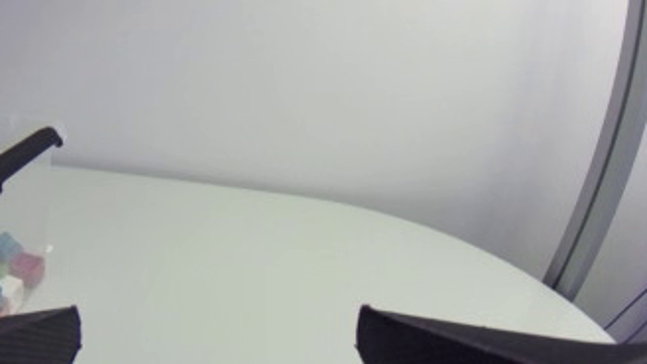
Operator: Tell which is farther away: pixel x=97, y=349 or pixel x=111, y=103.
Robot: pixel x=111, y=103
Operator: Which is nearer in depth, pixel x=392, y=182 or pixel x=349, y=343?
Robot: pixel x=349, y=343
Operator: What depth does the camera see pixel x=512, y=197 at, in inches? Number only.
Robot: 34
